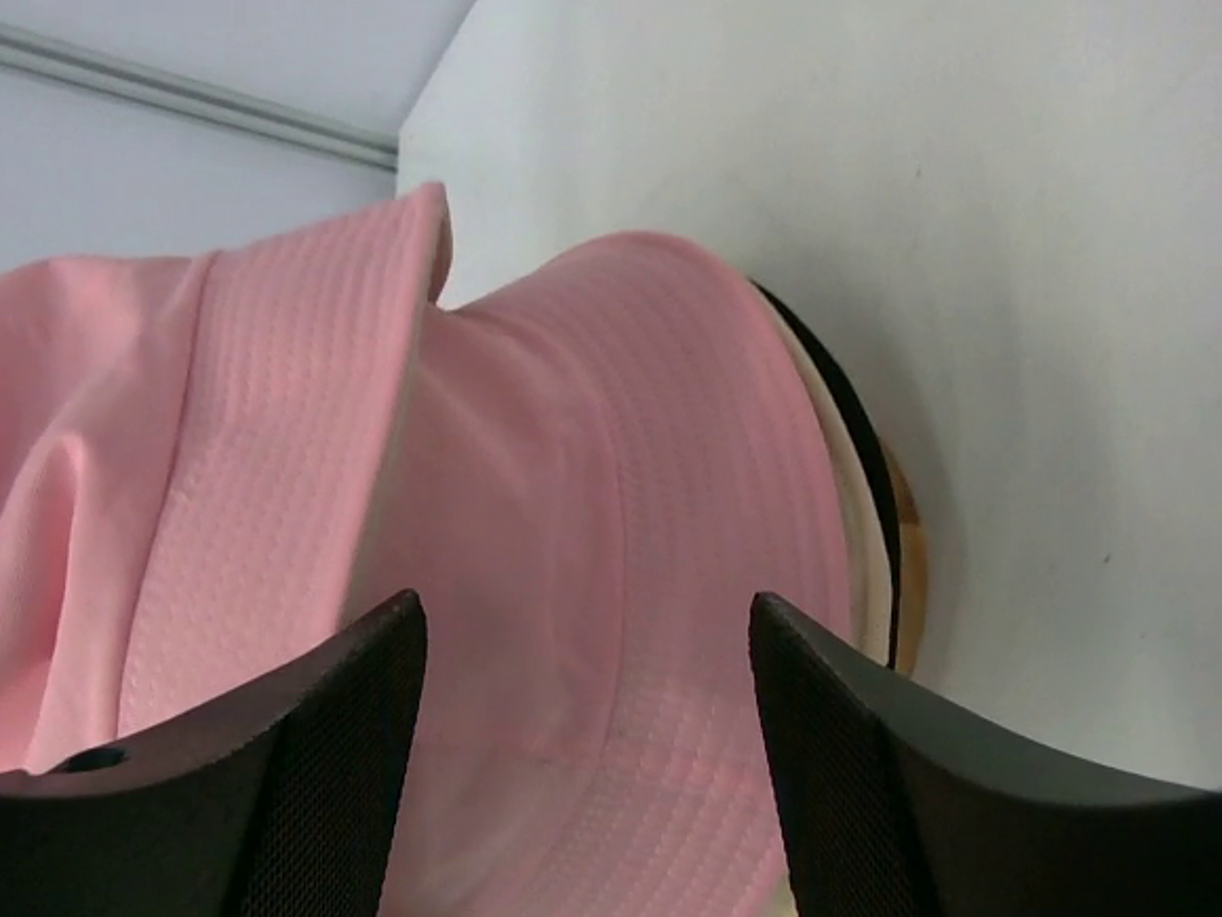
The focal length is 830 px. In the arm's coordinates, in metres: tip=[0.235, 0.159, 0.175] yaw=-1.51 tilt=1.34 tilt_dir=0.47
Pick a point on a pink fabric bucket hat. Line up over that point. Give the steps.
Pink fabric bucket hat: at (188, 460)
Going straight down, the gripper lands at: (1070, 630)
Error right in the image ≈ -0.059 m
Error up in the image ≈ 0.034 m
Image right, in the arm's axes = (cos(yaw), sin(yaw)) = (cos(-1.51), sin(-1.51)) = (0.061, -0.998)
Image up, in the arm's axes = (-sin(yaw), cos(yaw)) = (0.998, 0.061)
Move = error right × image right + error up × image up = -0.059 × (0.061, -0.998) + 0.034 × (0.998, 0.061) = (0.030, 0.061) m
Target = tip + move = (0.235, 0.159) + (0.030, 0.061) = (0.265, 0.220) m
Distance to move = √(0.030² + 0.061²) = 0.068 m
Already lined up (within 0.02 m)? 0.068 ≥ 0.02, so no
